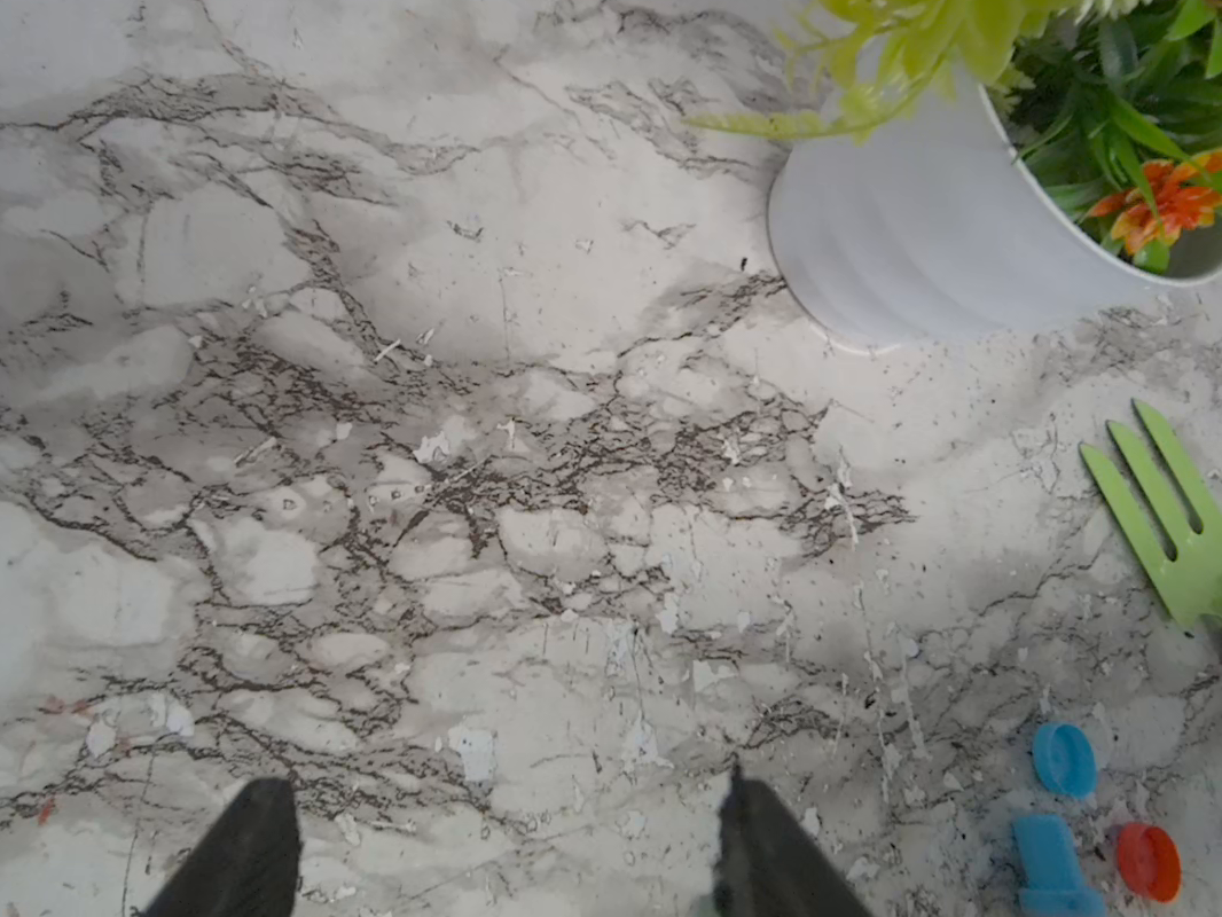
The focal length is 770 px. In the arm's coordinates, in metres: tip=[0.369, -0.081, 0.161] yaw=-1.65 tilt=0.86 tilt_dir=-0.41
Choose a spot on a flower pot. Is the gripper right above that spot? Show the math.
Flower pot: pixel (919, 236)
Where the gripper would land: (321, 722)
Offset right in the picture ≈ 0.174 m
Offset up in the picture ≈ 0.138 m
Picture right, in the arm's axes = (cos(yaw), sin(yaw)) = (cos(-1.65), sin(-1.65)) = (-0.079, -0.997)
Picture up, in the arm's axes = (-sin(yaw), cos(yaw)) = (0.997, -0.079)
Move = offset right × picture right + offset up × picture up = 0.174 × (-0.079, -0.997) + 0.138 × (0.997, -0.079) = (0.124, -0.184) m
Target = tip + move = (0.369, -0.081) + (0.124, -0.184) = (0.493, -0.265) m
Length of the move = √(0.124² + (-0.184)²) = 0.222 m
Lined up (within 0.02 m)? 0.222 ≥ 0.02, so no
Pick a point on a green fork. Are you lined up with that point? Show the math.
Green fork: pixel (1188, 551)
Where the gripper would land: (321, 722)
Offset right in the picture ≈ 0.405 m
Offset up in the picture ≈ 0.059 m
Picture right, in the arm's axes = (cos(yaw), sin(yaw)) = (cos(-1.65), sin(-1.65)) = (-0.079, -0.997)
Picture up, in the arm's axes = (-sin(yaw), cos(yaw)) = (0.997, -0.079)
Move = offset right × picture right + offset up × picture up = 0.405 × (-0.079, -0.997) + 0.059 × (0.997, -0.079) = (0.027, -0.408) m
Target = tip + move = (0.369, -0.081) + (0.027, -0.408) = (0.396, -0.489) m
Length of the move = √(0.027² + (-0.408)²) = 0.409 m
Lined up (within 0.02 m)? 0.409 ≥ 0.02, so no
